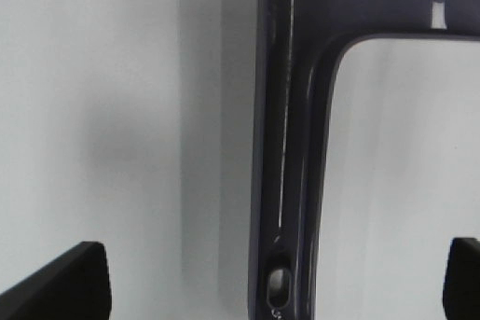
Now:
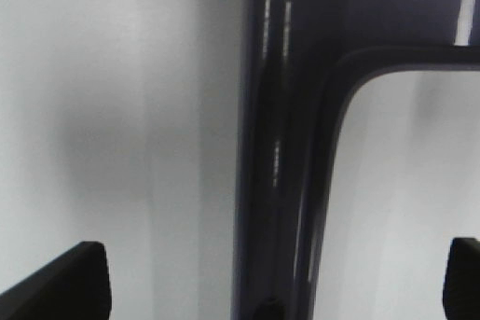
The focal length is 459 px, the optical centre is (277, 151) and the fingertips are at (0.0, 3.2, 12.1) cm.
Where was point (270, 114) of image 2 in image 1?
[277, 85]
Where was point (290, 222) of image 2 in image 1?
[292, 178]
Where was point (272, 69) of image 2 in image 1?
[280, 47]
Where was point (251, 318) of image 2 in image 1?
[263, 262]
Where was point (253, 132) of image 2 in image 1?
[263, 101]
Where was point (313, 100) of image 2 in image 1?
[311, 75]
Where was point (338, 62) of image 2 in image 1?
[327, 42]
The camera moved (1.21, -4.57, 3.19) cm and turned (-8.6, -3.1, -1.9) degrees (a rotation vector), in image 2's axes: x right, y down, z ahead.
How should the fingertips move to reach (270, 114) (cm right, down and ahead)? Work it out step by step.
Match in image 1: (277, 85)
Lens distortion: small
Without the rotation = (277, 85) rotated by (8.6, 3.1, 1.9) degrees = (306, 13)
Shift in y = 13 − 114 = -101 px
Pixels from centre = 13 − 151 = -138 px
Depth = (focal length × move down − pixels from centre × move ahead) ÷ shift = (459 × (-4.57) − (-138) × 3.19) ÷ (-101) = (-2097.63 − (-440.22)) ÷ (-101) = -1657.41 ÷ (-101) = 16.4 cm
Right of the camera = (x − centre x) × depth ÷ focal length = (270 − 277) × 16.4 ÷ 459 = -0.3 cm
Down from the camera = (y − centre y) × depth ÷ focal length = (114 − 151) × 16.4 ÷ 459 = -1.3 cm
Offset = (right, down, depth) − fingertips = (-0.3, -1.3, 16.4) − (0.0, 3.2, 12.1) = (-0.3, -4.5, 4.3) cm
Between the fingers? no
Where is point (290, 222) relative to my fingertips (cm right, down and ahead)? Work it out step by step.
Match in image 1: (292, 178)
Lens distortion: small
Without the rotation = (292, 178) rotated by (8.6, 3.1, 1.9) degrees = (317, 110)
Shift in y = 110 − 222 = -112 px
Pixels from centre = 110 − 151 = -41 px
Depth = (focal length × move down − pixels from centre × move ahead) ÷ shift = (459 × (-4.57) − (-41) × 3.19) ÷ (-112) = (-2097.63 − (-130.79)) ÷ (-112) = -1966.84 ÷ (-112) = 17.6 cm
Right of the camera = (x − centre x) × depth ÷ focal length = (290 − 277) × 17.6 ÷ 459 = 0.5 cm
Down from the camera = (y − centre y) × depth ÷ focal length = (222 − 151) × 17.6 ÷ 459 = 2.7 cm
Offset = (right, down, depth) − fingertips = (0.5, 2.7, 17.6) − (0.0, 3.2, 12.1) = (0.5, -0.5, 5.5) cm
Between the fingers? no
